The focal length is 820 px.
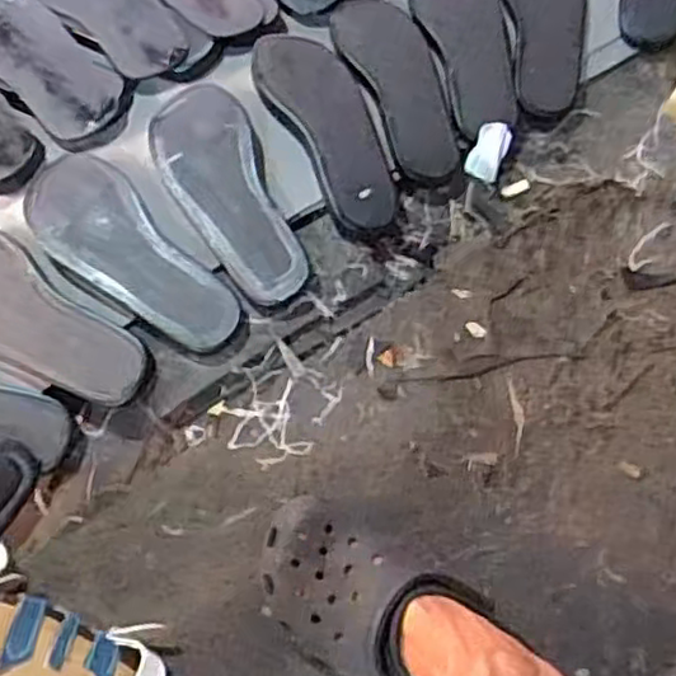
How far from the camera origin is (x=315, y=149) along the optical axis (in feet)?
2.478

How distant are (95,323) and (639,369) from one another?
1.562ft

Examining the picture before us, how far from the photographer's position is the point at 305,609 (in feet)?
2.049

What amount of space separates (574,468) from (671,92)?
0.408m

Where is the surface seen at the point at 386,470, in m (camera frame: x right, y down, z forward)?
(0.041, 0.111, 0.694)

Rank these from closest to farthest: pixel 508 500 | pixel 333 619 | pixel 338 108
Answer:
pixel 333 619
pixel 508 500
pixel 338 108

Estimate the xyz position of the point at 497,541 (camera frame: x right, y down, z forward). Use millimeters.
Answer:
(132, 168, 685)

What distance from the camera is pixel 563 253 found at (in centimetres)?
76.4

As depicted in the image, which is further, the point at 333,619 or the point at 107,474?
the point at 107,474

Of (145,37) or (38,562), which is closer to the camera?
(38,562)

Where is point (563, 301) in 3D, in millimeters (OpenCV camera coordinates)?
(207, -33, 750)

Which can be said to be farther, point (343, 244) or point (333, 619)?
point (343, 244)

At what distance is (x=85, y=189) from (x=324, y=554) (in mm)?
379

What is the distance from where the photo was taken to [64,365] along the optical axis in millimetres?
697

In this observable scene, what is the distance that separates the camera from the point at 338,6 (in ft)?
2.733

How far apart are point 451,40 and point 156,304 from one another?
413mm

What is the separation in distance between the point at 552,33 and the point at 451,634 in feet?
1.990

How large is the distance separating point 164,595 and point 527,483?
12.19 inches

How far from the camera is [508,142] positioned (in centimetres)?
79.2

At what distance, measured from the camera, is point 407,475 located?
27.31 inches

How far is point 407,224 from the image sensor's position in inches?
30.78

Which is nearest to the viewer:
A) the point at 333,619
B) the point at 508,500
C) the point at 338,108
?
the point at 333,619

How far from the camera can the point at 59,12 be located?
82.9cm
